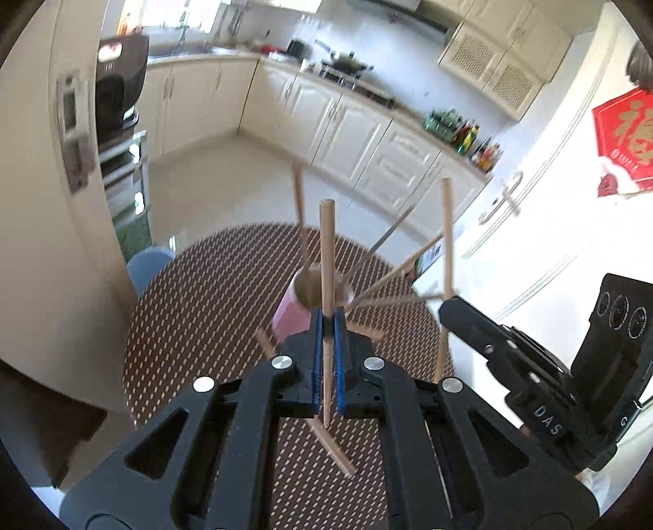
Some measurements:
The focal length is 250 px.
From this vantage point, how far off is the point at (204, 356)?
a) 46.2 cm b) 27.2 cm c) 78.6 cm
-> b
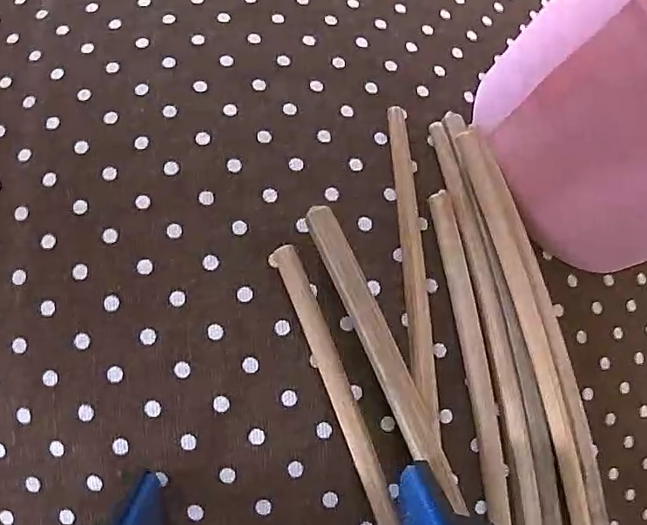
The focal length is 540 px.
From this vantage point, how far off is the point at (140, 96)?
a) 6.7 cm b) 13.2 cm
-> b
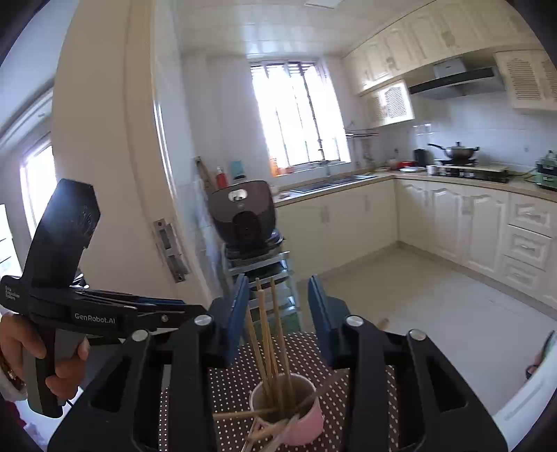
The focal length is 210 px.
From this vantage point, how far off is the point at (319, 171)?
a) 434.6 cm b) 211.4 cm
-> b
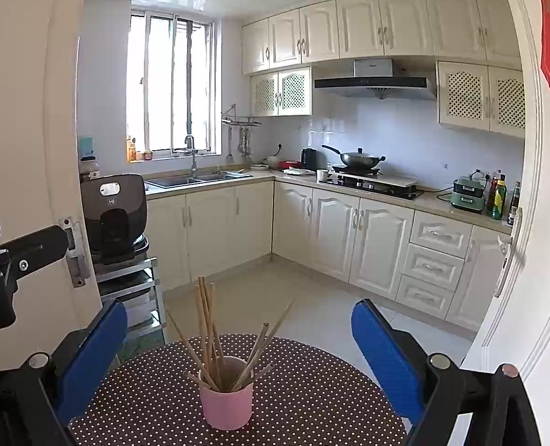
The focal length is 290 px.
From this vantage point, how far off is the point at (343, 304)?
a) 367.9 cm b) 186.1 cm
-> b
